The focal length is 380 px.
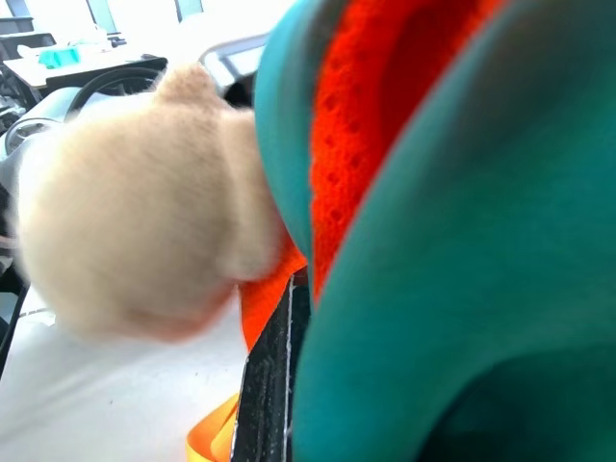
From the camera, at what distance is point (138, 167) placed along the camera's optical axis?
3.23 inches

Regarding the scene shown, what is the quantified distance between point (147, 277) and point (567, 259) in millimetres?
81

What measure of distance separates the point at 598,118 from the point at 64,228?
9.8 cm

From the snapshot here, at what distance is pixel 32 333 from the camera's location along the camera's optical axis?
37.2 centimetres

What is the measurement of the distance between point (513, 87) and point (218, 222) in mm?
66

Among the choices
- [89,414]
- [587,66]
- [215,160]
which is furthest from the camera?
[89,414]

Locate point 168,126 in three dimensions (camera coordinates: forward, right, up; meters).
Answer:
(0.083, -0.029, 0.023)

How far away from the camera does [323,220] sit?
6.3cm

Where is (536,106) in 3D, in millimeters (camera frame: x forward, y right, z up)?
(48, 30, 16)

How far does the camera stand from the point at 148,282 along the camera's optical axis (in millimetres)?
88

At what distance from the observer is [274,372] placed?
0.065 metres

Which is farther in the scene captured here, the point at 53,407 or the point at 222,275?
the point at 53,407

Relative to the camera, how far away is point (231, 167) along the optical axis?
0.275 feet

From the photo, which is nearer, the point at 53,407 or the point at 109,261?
the point at 109,261

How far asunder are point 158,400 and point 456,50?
32.4 cm

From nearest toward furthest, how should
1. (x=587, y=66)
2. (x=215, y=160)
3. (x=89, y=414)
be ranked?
(x=587, y=66)
(x=215, y=160)
(x=89, y=414)

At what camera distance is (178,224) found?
8.6cm

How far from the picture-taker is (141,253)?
84 mm

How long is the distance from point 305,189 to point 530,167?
33 millimetres

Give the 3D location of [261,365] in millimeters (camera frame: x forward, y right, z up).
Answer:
(69, -8, -25)

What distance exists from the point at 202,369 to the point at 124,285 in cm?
26.0

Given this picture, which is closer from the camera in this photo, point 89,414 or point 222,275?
point 222,275

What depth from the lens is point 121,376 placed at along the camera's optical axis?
32.3cm
